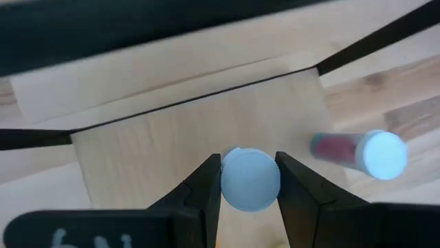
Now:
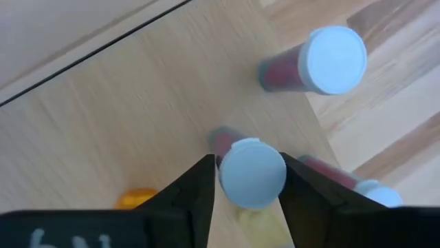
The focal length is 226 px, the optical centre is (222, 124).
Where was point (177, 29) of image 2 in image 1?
[259, 95]
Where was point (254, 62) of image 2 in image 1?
[309, 133]
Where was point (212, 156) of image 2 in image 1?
on the gripper
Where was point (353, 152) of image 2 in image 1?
hidden
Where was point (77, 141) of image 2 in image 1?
[162, 159]
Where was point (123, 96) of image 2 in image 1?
[206, 135]
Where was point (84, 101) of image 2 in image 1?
[178, 131]
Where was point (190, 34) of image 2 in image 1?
[267, 101]
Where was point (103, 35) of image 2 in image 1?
[193, 81]
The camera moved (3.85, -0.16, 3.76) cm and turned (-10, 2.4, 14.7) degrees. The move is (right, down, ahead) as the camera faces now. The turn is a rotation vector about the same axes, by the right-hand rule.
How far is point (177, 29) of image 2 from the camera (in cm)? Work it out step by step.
In image 1: (259, 95)
Lens distortion: small
With the camera's turn undone = (259, 95) rotated by (10, -2.4, -14.7) degrees = (237, 47)
Shift in x = 237 - 177 = 60 px
Pixels from centre = 237 - 222 = 15 px
Depth = (focal length * move right - pixels from centre * move ahead) / shift = (226 * 3.85 - 15 * 3.76) / 60 = (870.1 - 56.4) / 60 = 813.7 / 60 = 13.6 cm
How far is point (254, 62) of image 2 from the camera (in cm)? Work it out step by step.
In image 1: (309, 133)
Lens distortion: small
With the camera's turn undone = (309, 133) rotated by (10, -2.4, -14.7) degrees = (294, 73)
Shift in x = 294 - 254 = 40 px
Pixels from centre = 294 - 222 = 72 px
Depth = (focal length * move right - pixels from centre * move ahead) / shift = (226 * 3.85 - 72 * 3.76) / 40 = (870.1 - 270.72) / 40 = 599.38 / 40 = 15.0 cm
